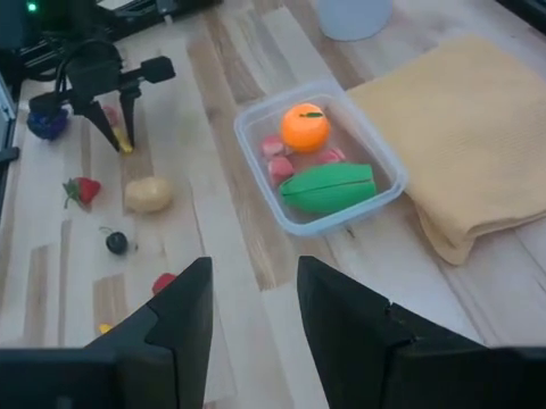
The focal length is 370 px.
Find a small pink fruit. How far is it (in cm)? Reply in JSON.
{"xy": [281, 170], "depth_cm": 39.6}
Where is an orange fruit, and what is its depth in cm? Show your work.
Position in the image: (304, 125)
Edge pixels: (305, 103), (305, 152)
Apparent size = 152 - 103 = 49 px
True size ~ 5.3 cm
Distance from the camera = focal length * true size / apparent size = 370 * 5.3 / 49 = 40.0 cm
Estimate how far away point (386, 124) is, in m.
0.382
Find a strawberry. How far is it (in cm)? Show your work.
Position in the image: (81, 188)
Edge pixels: (66, 192), (98, 190)
Apparent size = sqrt((98 - 66)**2 + (192 - 190)**2) = 32 px
True size ~ 4.0 cm
Distance from the camera = focal length * true size / apparent size = 370 * 4.0 / 32 = 46.2 cm
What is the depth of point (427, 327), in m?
0.063
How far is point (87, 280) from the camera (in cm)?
42.1
